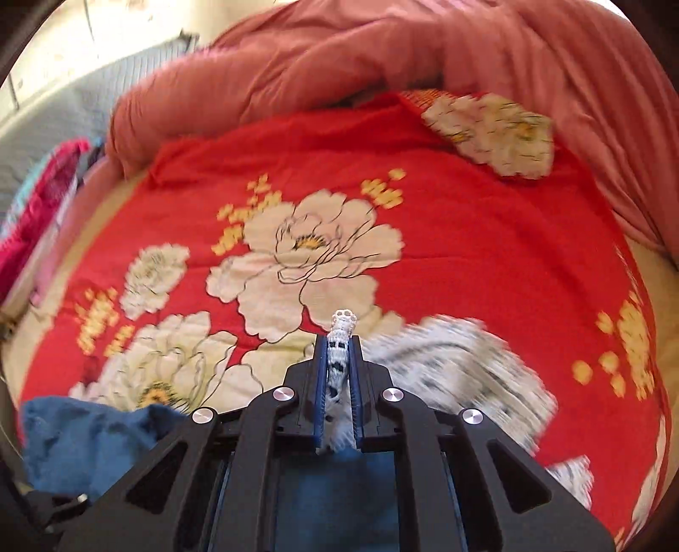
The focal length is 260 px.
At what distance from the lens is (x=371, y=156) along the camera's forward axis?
1.040 feet

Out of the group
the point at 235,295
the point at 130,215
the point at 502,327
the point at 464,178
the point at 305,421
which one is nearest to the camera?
the point at 305,421

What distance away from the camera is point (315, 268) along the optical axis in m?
0.22

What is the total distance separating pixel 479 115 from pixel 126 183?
901mm

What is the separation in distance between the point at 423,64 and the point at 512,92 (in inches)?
5.30

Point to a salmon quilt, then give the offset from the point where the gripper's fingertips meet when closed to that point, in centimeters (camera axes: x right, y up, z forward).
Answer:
[424,63], offset (12.4, 34.3, 13.0)

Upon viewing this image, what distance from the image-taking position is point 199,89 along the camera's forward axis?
351mm

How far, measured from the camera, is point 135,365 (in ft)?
0.62

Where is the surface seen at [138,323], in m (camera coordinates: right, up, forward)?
(-0.217, -0.048, 0.222)

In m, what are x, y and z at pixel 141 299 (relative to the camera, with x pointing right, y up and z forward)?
(-0.230, -0.024, 0.243)

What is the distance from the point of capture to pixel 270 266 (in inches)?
9.14

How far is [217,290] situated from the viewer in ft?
0.75

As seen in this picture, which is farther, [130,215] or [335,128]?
[130,215]

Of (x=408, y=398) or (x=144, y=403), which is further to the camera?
(x=144, y=403)

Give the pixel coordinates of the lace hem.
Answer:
(339, 339)

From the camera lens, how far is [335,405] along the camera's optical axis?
0.12m

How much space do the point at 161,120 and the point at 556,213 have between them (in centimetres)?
73.4

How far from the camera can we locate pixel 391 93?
307 mm

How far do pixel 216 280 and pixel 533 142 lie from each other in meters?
0.38
